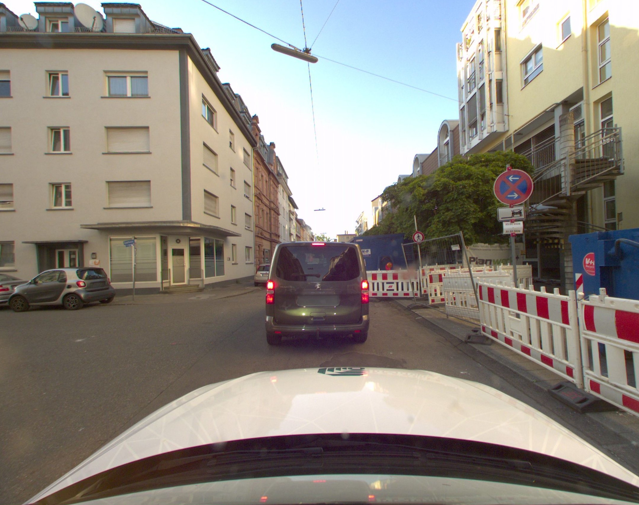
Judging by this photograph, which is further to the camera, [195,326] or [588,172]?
[588,172]

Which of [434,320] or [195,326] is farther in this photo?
[195,326]

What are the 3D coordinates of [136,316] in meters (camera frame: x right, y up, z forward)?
(-5.32, -1.87, 8.79)

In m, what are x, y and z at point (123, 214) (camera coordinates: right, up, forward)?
(-9.65, 1.85, 15.03)

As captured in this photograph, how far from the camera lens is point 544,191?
37.7 feet

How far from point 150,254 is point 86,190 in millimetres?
4346

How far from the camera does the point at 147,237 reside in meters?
15.1

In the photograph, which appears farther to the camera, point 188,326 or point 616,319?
point 188,326

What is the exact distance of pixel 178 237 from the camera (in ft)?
53.2

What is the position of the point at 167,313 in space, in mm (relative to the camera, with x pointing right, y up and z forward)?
(-4753, -1899, 9394)

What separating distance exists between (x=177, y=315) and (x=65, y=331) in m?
2.41

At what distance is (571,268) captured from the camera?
444cm

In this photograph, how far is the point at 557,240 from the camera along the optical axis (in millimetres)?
9045

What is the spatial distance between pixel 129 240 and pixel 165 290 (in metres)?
3.02

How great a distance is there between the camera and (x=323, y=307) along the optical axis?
193 inches

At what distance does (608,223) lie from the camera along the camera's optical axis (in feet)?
32.5

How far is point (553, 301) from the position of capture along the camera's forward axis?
10.3 feet

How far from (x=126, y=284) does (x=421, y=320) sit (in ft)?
47.3

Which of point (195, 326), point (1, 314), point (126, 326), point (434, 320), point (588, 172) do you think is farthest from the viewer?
point (1, 314)

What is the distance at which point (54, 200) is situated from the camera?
50.6 feet

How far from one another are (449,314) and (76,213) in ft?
57.3

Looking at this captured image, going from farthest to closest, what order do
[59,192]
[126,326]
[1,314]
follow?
[59,192]
[1,314]
[126,326]

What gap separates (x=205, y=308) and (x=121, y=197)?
9.24m
